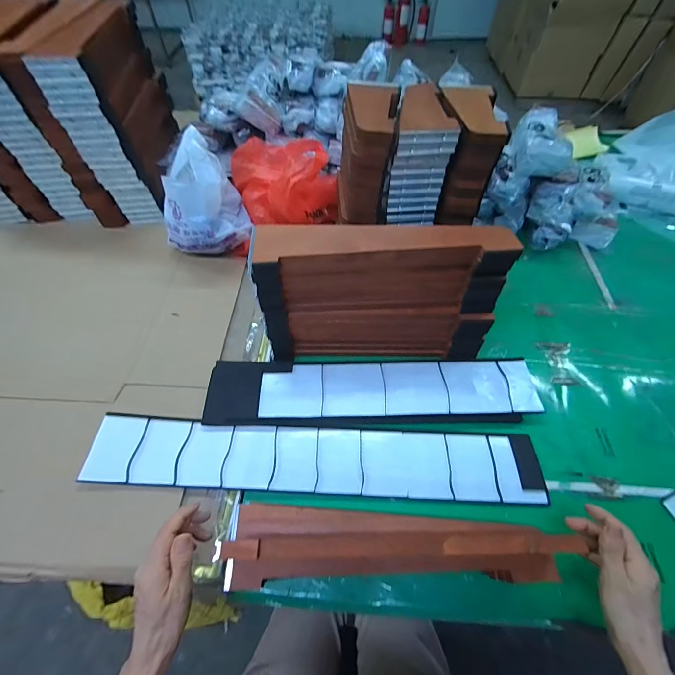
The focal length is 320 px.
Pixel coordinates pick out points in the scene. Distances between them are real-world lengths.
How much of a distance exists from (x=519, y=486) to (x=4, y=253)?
3.825ft

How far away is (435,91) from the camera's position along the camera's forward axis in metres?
0.478

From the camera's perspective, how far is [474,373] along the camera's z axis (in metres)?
0.538

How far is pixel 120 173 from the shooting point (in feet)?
2.196

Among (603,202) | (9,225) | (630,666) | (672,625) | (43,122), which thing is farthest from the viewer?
(9,225)

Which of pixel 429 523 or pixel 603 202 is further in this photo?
pixel 603 202

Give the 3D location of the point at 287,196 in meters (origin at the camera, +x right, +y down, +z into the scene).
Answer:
(-0.090, -0.255, 0.582)

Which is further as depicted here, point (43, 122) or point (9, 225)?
point (9, 225)

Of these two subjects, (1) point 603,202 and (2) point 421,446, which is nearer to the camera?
(2) point 421,446

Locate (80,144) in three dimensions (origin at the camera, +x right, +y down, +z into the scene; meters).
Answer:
(-0.489, -0.367, 0.611)

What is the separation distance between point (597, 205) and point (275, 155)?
0.664 metres

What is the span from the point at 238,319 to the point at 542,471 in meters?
0.560

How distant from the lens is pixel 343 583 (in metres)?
0.393

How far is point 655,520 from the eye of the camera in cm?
43.4

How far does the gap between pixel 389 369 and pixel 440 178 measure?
0.995 feet

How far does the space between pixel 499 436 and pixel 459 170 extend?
0.398m

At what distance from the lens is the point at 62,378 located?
0.894m

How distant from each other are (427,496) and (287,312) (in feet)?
1.088

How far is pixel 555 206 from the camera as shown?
655mm

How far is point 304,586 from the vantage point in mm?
395

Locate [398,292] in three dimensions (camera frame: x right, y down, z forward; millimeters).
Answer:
(87, -64, 460)

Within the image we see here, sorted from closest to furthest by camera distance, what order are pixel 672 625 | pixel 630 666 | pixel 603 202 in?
pixel 630 666 < pixel 672 625 < pixel 603 202

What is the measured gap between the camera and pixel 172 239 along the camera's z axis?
0.649 meters
